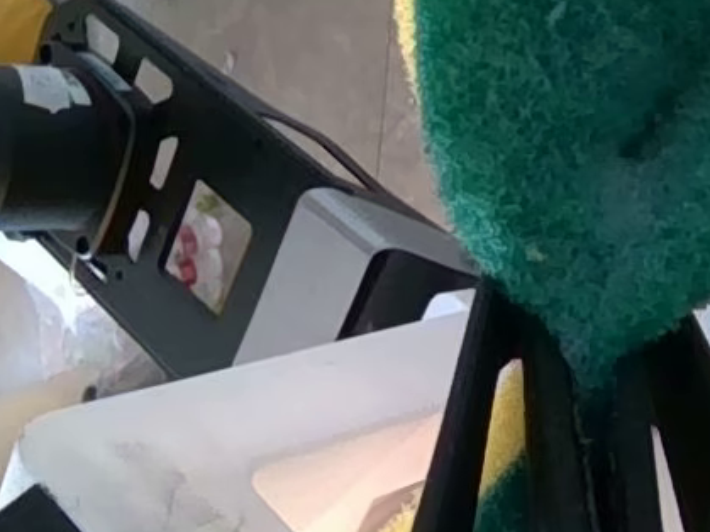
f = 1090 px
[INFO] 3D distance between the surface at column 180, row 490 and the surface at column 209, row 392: 5 centimeters.
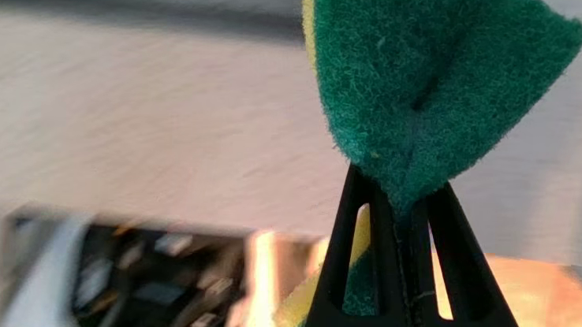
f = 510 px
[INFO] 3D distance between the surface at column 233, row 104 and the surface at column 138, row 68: 5 centimeters.
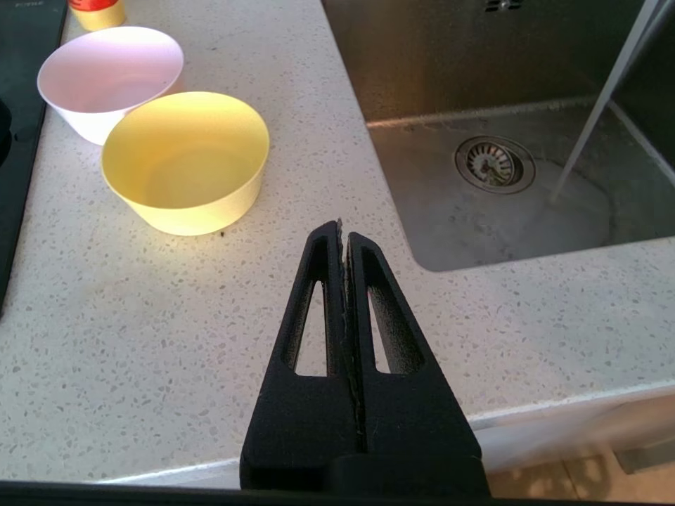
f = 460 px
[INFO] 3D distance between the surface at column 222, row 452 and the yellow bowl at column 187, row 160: 23 centimeters.
